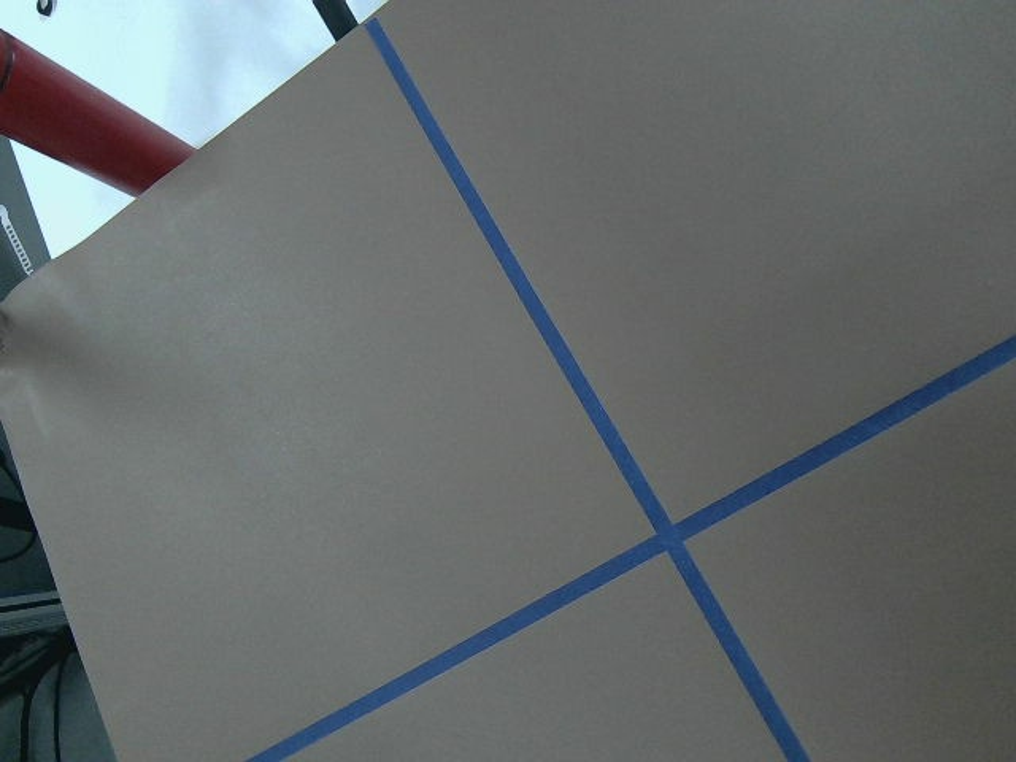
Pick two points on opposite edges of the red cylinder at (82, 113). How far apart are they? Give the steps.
Real size ≈ 5.9 cm
Edges: (56, 157), (98, 89)
Apparent size = √((98 - 56)² + (157 - 89)²) = 80 px
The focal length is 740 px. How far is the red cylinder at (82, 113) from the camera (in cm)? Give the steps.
Depth = focal length × real size / apparent size = 740 × 5.9 / 80 = 54.6 cm
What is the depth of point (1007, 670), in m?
0.351
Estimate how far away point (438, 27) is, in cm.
49.4
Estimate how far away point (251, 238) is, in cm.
51.8
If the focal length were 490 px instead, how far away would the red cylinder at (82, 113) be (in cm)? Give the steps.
Depth = focal length × real size / apparent size = 490 × 5.9 / 80 = 36.1 cm
